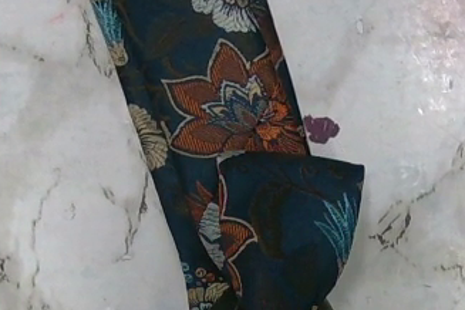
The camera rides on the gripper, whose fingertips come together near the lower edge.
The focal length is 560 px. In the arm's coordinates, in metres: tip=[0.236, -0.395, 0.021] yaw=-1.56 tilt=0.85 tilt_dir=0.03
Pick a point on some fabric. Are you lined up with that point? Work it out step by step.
Fabric: pixel (260, 212)
Going straight down, the gripper lands at: (277, 307)
Gap right in the picture: about -0.002 m
Gap up in the picture: about 0.024 m
Picture right, in the arm's axes = (cos(yaw), sin(yaw)) = (cos(-1.56), sin(-1.56)) = (0.011, -1.000)
Picture up, in the arm's axes = (-sin(yaw), cos(yaw)) = (1.000, 0.011)
Move = gap right * picture right + gap up * picture up = -0.002 * (0.011, -1.000) + 0.024 * (1.000, 0.011) = (0.024, 0.002) m
Goal = tip + move = (0.236, -0.395) + (0.024, 0.002) = (0.260, -0.393) m
Length of the move = sqrt(0.024^2 + 0.002^2) = 0.024 m
Lined up (within 0.02 m)? 0.024 >= 0.02, so no
